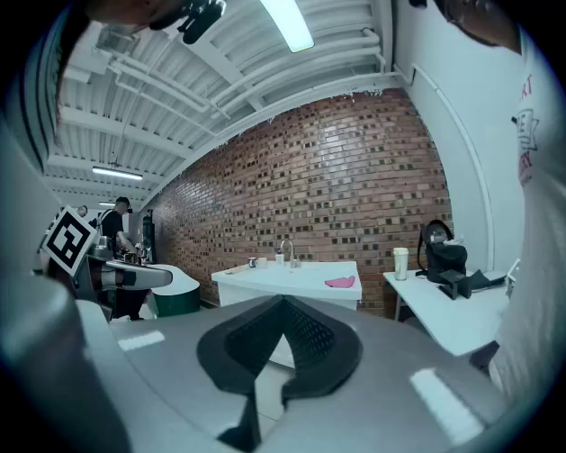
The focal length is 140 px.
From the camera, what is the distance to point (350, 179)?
101.6 cm

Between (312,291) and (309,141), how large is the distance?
1.270m

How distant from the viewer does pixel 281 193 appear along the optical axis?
4.207 ft

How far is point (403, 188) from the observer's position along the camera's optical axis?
0.832m

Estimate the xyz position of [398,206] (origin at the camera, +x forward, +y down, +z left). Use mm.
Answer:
(851, -154, -885)

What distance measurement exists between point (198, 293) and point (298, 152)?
1.913 m

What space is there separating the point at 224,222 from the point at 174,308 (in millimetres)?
1172

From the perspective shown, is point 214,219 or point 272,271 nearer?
point 272,271

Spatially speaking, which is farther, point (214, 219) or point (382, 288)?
point (214, 219)

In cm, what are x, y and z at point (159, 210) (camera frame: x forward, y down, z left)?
(272.0, -40.6, 308.4)

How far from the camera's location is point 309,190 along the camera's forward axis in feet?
3.808

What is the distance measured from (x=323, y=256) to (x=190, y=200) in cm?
220.7

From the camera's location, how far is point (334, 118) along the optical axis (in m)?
1.076

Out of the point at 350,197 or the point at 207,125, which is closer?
the point at 350,197

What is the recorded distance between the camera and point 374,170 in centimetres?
93.1

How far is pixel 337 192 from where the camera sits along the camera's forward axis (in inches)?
41.66

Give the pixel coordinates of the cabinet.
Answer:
(298, 278)

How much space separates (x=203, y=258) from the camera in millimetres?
1785
